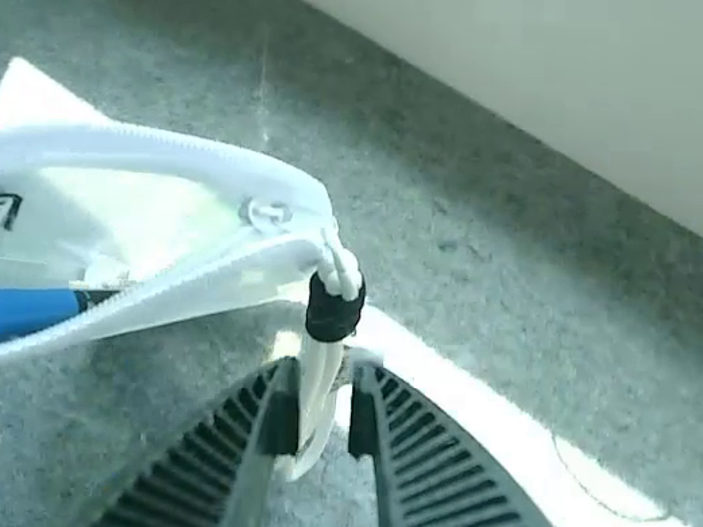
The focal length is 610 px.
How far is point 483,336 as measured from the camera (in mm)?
364

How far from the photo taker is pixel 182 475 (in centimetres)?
9.2

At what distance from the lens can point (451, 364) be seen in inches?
13.78

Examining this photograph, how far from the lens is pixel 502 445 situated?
0.33 meters

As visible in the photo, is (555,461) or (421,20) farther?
(421,20)

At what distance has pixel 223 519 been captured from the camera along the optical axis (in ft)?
0.29

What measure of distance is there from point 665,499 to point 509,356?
0.354 feet

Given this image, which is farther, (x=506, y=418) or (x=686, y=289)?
(x=686, y=289)

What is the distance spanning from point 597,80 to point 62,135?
0.36 metres

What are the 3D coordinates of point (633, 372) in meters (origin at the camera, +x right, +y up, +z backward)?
(0.169, -0.065, -0.368)

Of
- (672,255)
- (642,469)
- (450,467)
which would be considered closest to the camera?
(450,467)

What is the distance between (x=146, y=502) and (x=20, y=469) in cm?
24.3

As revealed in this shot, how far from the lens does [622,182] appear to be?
1.465 feet

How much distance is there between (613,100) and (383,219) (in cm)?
17.5

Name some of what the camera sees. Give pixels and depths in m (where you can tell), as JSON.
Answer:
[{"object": "white pull cord", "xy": [316, 399]}, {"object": "black zipper slider", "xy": [336, 307], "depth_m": 0.188}]

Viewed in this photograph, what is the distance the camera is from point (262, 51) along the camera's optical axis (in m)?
0.47

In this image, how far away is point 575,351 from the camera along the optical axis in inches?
14.54

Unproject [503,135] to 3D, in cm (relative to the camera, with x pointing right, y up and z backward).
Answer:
(11.5, 9.7, -46.0)
